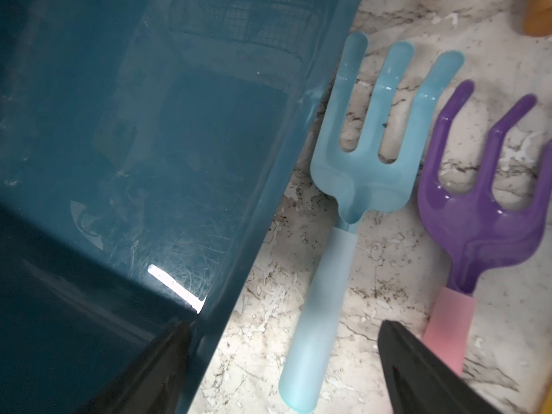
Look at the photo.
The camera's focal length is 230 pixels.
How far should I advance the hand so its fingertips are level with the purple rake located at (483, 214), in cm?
About 5.9 cm.
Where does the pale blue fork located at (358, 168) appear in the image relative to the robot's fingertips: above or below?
Above.
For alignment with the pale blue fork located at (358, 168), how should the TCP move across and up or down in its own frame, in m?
Right by 0.050 m and up by 0.042 m.
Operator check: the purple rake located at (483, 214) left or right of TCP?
Right.
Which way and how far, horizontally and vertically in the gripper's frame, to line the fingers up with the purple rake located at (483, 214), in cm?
Right by 12.0 cm and up by 2.2 cm.
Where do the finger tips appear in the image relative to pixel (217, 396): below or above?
Above.
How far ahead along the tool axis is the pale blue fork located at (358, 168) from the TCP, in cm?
About 8.0 cm.
